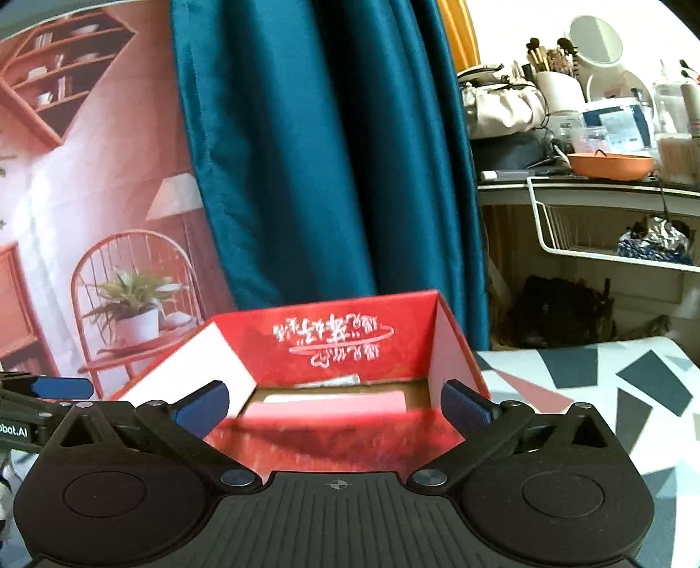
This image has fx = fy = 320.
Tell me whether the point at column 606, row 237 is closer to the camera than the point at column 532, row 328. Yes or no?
yes
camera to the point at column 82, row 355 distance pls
The depth at the point at column 82, row 355 is 76.4cm.
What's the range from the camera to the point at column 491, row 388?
Seen from the camera, the point at column 491, row 388 lies at a depth of 37.4cm.
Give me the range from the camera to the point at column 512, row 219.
Measured from the camera, the point at column 512, row 219 is 84.0cm away.
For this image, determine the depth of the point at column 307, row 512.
In camera coordinates, the point at column 307, row 512 has a depth of 4.7cm.
